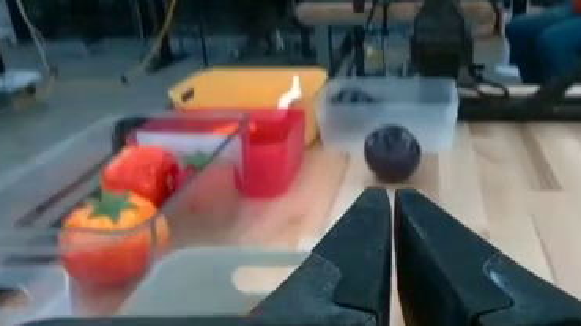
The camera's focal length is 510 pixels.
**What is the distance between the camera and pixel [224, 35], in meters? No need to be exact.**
4.21 meters

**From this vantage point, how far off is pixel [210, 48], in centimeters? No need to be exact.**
427 centimeters

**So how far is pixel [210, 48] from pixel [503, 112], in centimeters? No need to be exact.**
379 centimeters

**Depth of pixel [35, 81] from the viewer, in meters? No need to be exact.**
4.14 meters

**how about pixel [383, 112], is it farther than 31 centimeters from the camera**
yes

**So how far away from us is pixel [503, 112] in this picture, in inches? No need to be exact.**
28 inches

